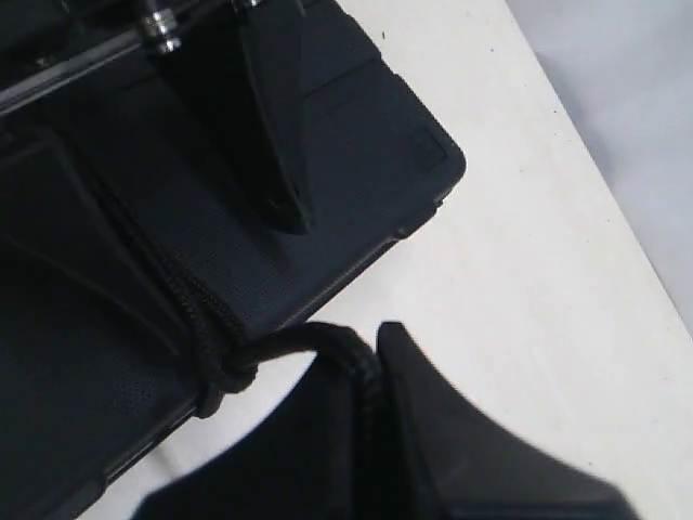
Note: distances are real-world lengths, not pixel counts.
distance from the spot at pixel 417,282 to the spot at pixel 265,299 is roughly 142 mm
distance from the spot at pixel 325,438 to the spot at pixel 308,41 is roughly 242 mm
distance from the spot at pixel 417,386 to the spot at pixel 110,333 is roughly 151 mm
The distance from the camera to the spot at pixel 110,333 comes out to 201 mm.
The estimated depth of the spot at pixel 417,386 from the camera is 87 mm.
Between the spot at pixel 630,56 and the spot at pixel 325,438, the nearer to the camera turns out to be the spot at pixel 325,438.
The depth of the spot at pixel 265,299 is 230 mm.
